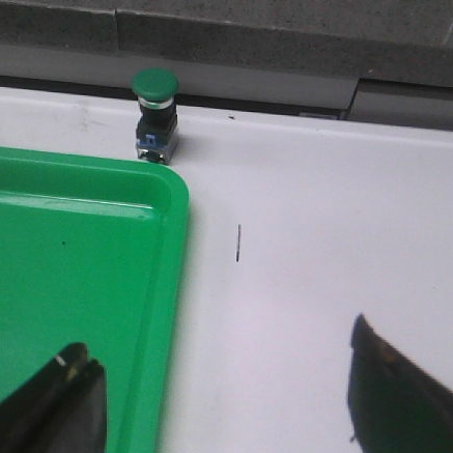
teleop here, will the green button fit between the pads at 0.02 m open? No
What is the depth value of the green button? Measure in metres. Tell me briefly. Close to 0.416 m.
